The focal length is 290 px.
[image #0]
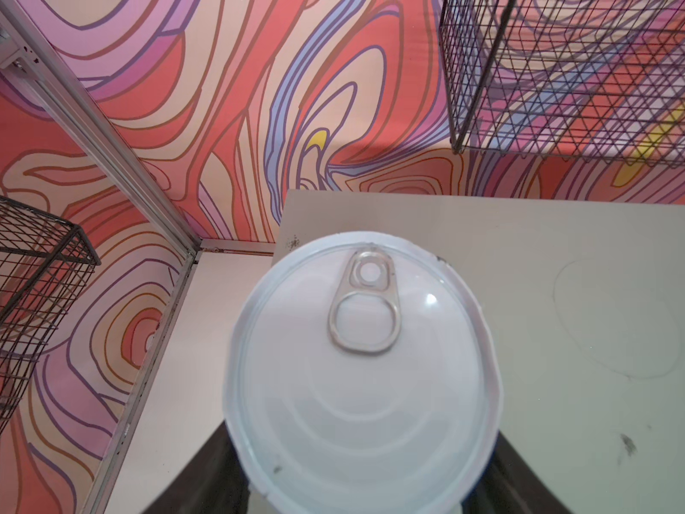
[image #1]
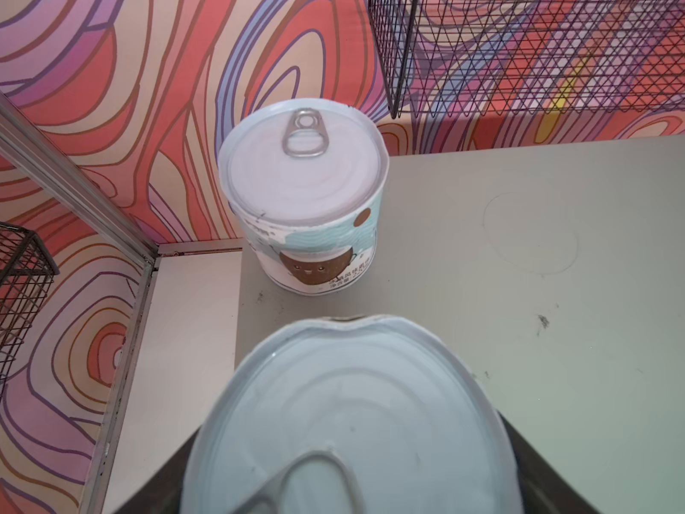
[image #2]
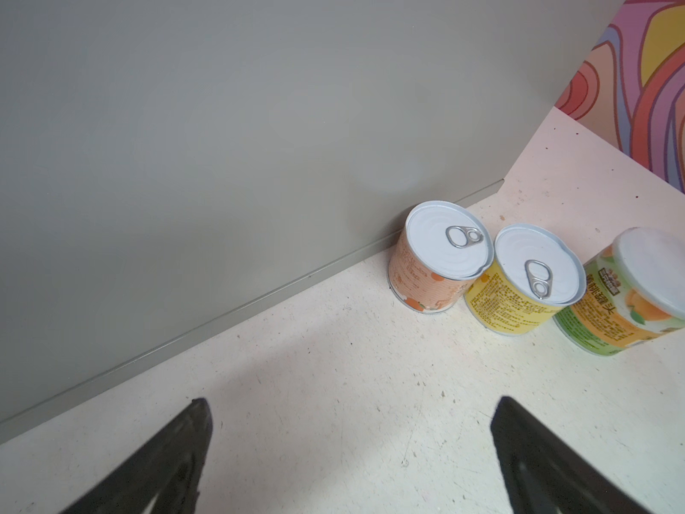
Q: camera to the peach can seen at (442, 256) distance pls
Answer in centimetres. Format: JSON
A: {"result_cm": 22.6}
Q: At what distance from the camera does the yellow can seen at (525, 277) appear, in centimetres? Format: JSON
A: {"result_cm": 22.4}
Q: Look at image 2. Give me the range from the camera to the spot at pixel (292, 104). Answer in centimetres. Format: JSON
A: {"result_cm": 12.7}
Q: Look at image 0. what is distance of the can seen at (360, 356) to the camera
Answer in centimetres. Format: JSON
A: {"result_cm": 8.0}
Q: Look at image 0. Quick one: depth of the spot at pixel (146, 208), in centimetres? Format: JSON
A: {"result_cm": 51.7}
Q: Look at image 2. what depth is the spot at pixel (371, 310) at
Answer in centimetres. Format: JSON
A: {"result_cm": 26.0}
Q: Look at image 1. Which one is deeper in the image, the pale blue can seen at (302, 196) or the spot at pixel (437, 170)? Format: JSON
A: {"result": "spot at pixel (437, 170)"}
